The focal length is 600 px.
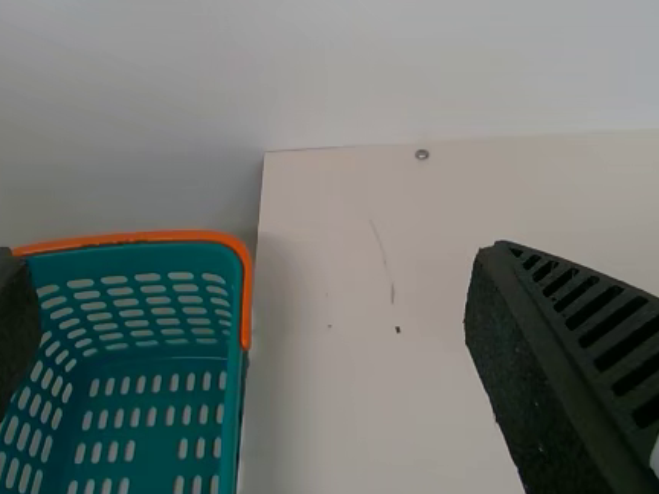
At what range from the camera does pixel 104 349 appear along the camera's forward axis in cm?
68.8

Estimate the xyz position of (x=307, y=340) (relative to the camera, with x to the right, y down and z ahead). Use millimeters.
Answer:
(-20, 83, 535)

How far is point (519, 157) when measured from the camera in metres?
0.637

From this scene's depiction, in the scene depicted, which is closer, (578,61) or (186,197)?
(578,61)

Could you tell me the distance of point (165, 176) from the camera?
70.7cm

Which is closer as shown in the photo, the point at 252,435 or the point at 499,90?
the point at 252,435

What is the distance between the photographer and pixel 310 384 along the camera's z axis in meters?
0.511

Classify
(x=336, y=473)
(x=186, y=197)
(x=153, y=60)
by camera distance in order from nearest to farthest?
1. (x=336, y=473)
2. (x=153, y=60)
3. (x=186, y=197)

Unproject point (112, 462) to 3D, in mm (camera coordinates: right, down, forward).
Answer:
(-232, 230, 634)

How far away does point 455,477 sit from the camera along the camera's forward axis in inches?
18.14

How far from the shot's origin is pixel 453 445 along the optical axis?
0.475 metres

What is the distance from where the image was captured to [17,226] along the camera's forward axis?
0.742 metres

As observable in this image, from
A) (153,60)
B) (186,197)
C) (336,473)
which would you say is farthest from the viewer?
(186,197)

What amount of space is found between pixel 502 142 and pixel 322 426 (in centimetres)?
36.1

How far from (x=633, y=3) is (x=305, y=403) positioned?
454mm

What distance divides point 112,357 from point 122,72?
33.1 cm

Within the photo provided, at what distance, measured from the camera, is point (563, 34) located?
55.6cm

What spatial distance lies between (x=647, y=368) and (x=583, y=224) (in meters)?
0.539

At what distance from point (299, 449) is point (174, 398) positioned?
243 mm

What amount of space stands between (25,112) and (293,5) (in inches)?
12.76

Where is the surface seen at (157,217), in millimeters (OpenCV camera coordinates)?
(-226, -39, 769)

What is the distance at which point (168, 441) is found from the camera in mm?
644

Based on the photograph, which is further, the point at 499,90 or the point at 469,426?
the point at 499,90
